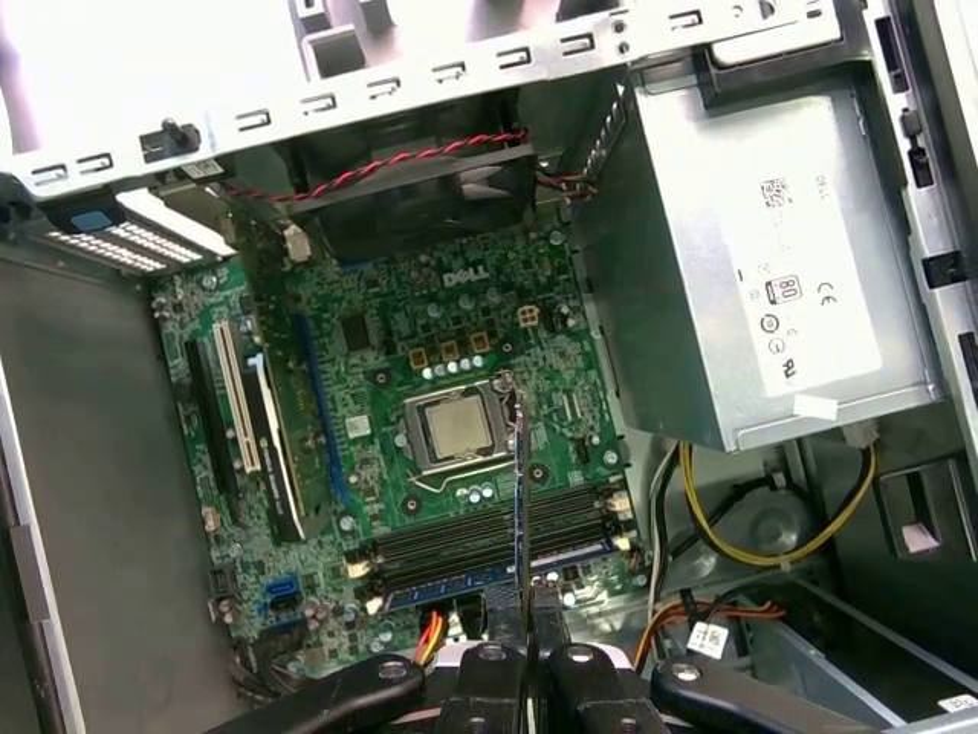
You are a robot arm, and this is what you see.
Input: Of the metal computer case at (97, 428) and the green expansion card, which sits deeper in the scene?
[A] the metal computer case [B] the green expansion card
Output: [B]
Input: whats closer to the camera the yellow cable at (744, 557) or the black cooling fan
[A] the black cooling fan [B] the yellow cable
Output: [A]
